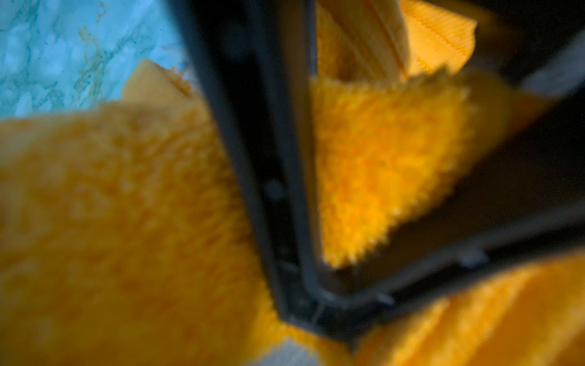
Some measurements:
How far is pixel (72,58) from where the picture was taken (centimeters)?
about 12.7 centimeters
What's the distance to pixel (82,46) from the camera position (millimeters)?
about 128 millimeters
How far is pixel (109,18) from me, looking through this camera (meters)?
about 0.131 meters
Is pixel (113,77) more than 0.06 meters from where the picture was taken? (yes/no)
yes
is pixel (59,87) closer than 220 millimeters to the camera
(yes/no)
yes
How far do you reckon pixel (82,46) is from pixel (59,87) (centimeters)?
about 2.8 centimeters
